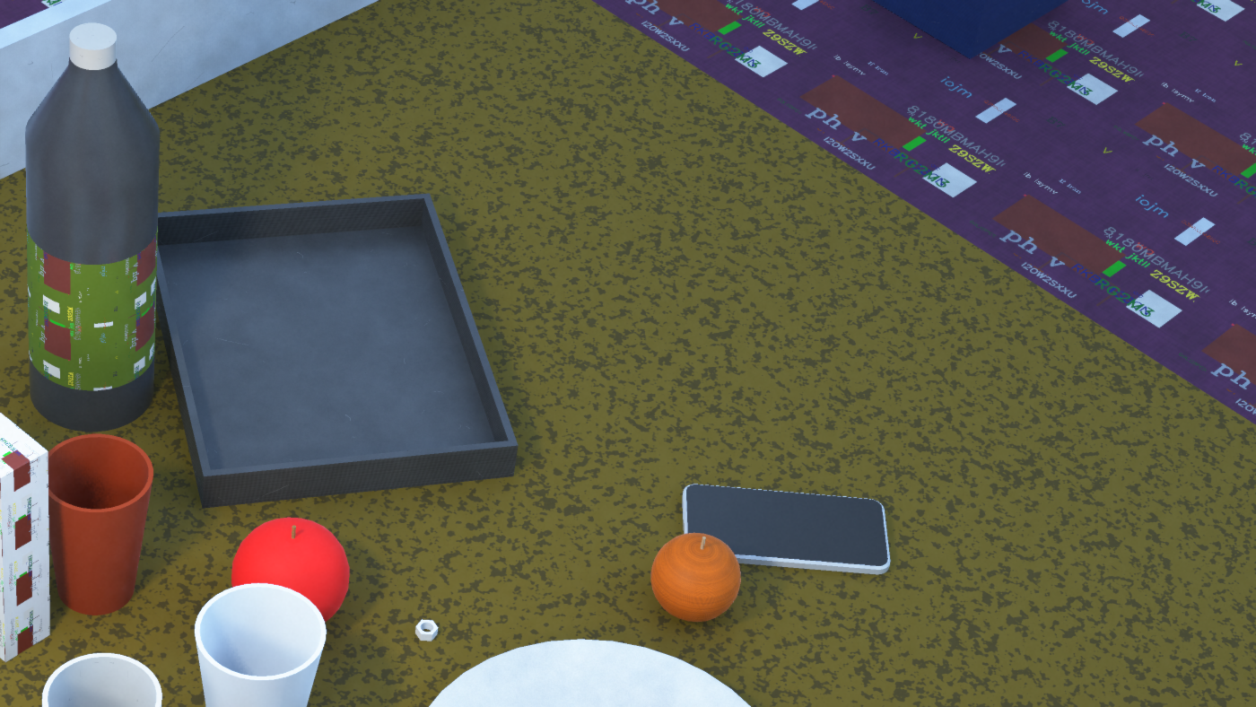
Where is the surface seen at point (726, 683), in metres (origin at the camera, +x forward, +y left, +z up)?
(1.855, -0.066, -0.222)

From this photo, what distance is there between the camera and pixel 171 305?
2.061 m

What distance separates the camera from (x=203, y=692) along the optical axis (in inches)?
70.44

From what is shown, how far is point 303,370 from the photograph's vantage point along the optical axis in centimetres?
202.6

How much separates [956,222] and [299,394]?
153.0 cm

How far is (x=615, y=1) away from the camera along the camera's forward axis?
3.643 m

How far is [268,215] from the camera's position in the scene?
6.954 feet

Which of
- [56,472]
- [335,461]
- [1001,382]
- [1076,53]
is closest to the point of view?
[56,472]

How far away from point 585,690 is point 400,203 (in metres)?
0.495

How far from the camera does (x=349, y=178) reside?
7.238ft

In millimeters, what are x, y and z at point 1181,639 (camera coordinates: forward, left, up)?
(1942, -389, -201)

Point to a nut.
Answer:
(426, 634)

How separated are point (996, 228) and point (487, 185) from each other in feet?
4.234

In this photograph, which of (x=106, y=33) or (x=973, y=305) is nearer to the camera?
(x=106, y=33)

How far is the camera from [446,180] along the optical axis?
2.221m

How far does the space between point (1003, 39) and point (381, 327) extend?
180.7cm

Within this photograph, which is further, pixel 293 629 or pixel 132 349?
pixel 132 349

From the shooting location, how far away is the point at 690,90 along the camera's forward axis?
7.735ft

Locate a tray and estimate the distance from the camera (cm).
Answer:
(325, 351), 204.5 cm
